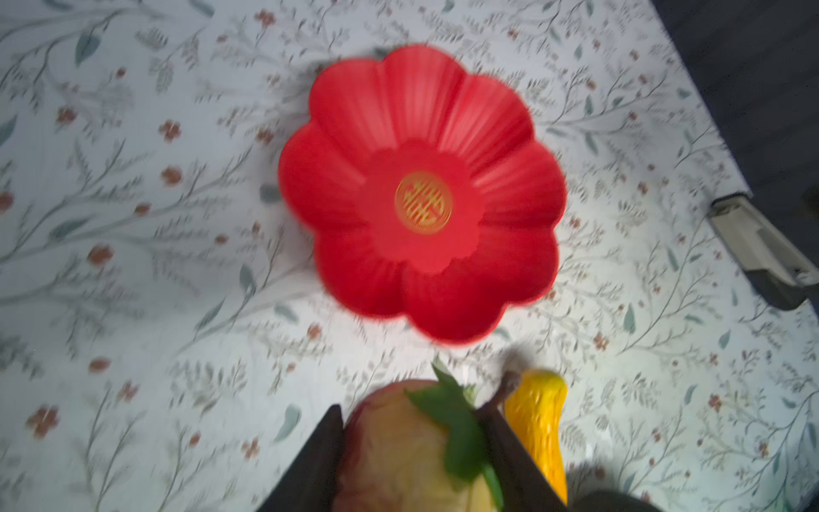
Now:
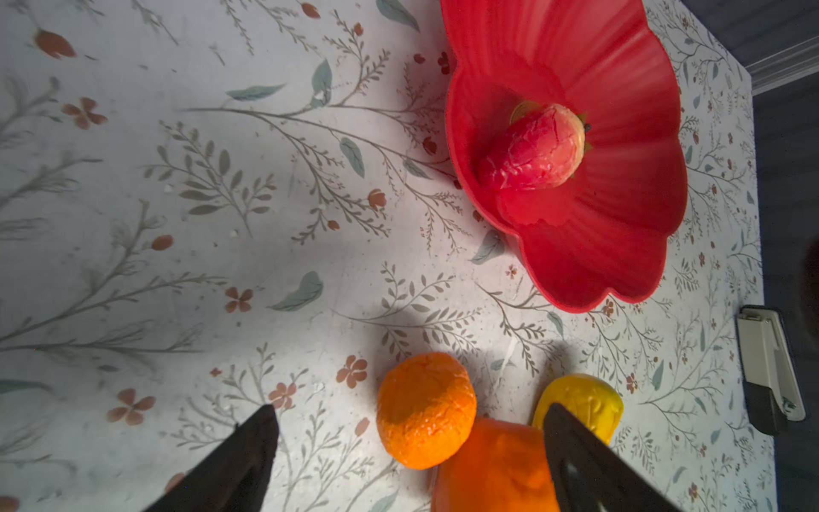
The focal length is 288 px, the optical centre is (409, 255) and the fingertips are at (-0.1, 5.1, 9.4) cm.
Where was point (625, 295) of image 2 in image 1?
[529, 297]
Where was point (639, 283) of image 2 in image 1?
[541, 280]
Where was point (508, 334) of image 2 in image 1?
[458, 367]
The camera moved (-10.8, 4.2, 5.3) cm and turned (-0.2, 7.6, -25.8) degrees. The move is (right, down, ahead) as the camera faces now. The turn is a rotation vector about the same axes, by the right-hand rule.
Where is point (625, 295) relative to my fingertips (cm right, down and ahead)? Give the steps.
In image 1: (529, 297)
Lens distortion: small
Corrected for the turn = (529, 297) rotated by (0.2, -7.6, 25.8) degrees = (459, 332)
Shift in x = 459 - 625 = -166 px
Pixels from centre = 459 - 409 = 50 px
Depth = (focal length × move right - pixels from centre × move ahead) / shift = (288 × (-10.8) - 50 × 5.3) / (-166) = (-3110.4 - 265) / (-166) = -3375.4 / (-166) = 20.3 cm
Right of the camera ≈ 15.2 cm
Down from the camera ≈ 2.6 cm
Offset = (right, down, depth) - fingertips = (15.2, 2.6, 20.3) - (-0.1, 5.1, 9.4) = (15.3, -2.5, 10.9) cm
Would the fingertips close on that exact spot? no
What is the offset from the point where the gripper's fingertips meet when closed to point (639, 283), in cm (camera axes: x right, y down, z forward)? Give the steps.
In image 1: (541, 280)
Lens distortion: small
Corrected for the turn = (541, 280) rotated by (0.2, -7.6, 25.8) degrees = (476, 322)
Shift in x = 476 - 639 = -163 px
Pixels from centre = 476 - 409 = 67 px
Depth = (focal length × move right - pixels from centre × move ahead) / shift = (288 × (-10.8) - 67 × 5.3) / (-163) = (-3110.4 - 355.1) / (-163) = -3465.5 / (-163) = 21.3 cm
Right of the camera ≈ 17.1 cm
Down from the camera ≈ 1.9 cm
Offset = (right, down, depth) - fingertips = (17.1, 1.9, 21.3) - (-0.1, 5.1, 9.4) = (17.2, -3.2, 11.9) cm
Would the fingertips close on that exact spot? no
